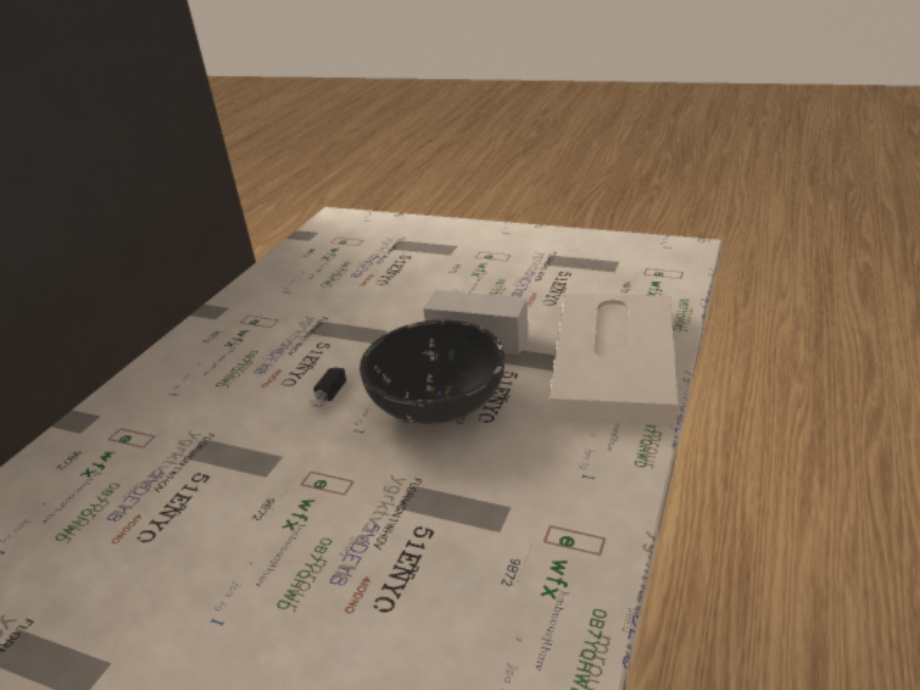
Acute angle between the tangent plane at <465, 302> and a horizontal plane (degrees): 0°
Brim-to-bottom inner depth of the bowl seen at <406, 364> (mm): 48 millimeters
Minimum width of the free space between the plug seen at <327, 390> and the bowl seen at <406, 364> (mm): 42 millimeters
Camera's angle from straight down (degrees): 57°
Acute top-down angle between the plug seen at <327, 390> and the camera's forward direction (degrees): 22°
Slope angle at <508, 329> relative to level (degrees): 90°
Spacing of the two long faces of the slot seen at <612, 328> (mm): 31 millimeters
